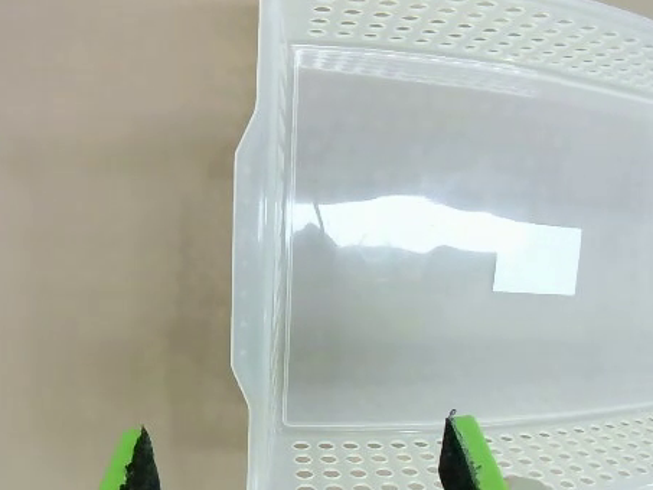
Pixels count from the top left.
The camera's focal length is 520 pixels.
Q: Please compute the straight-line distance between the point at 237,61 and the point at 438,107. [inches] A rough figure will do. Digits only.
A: 4
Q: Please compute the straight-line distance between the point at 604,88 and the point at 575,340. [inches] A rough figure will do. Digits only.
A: 6
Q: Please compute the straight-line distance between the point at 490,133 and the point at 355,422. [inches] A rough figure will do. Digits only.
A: 6
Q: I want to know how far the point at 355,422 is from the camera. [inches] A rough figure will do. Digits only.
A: 10
